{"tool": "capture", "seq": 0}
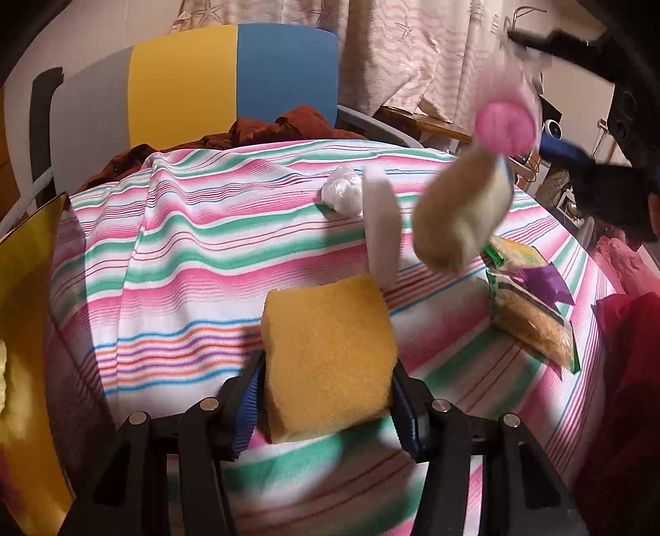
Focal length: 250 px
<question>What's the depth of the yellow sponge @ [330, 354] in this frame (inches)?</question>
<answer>3.8</answer>
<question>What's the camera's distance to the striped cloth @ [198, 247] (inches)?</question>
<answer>6.4</answer>
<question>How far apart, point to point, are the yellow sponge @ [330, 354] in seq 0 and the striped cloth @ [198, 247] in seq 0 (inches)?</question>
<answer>5.0</answer>
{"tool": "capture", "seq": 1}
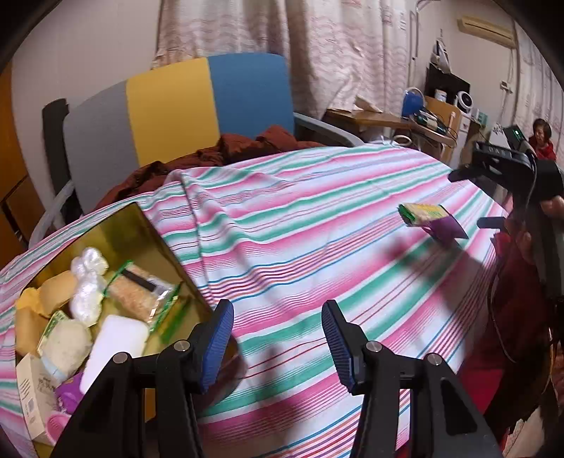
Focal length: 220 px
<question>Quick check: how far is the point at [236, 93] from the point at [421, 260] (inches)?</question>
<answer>36.9</answer>
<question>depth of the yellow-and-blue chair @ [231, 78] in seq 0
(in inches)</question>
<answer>22.2</answer>
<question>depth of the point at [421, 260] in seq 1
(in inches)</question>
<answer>9.7</answer>
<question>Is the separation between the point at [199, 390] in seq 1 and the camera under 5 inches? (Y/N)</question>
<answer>Y</answer>
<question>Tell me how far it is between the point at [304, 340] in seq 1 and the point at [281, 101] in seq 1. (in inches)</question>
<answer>40.3</answer>
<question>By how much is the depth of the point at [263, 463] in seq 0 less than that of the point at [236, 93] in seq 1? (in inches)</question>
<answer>26.7</answer>
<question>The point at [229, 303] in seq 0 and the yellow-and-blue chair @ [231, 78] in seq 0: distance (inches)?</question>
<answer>32.8</answer>
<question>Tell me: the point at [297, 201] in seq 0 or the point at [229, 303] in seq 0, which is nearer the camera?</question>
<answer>point at [229, 303] in seq 0</answer>
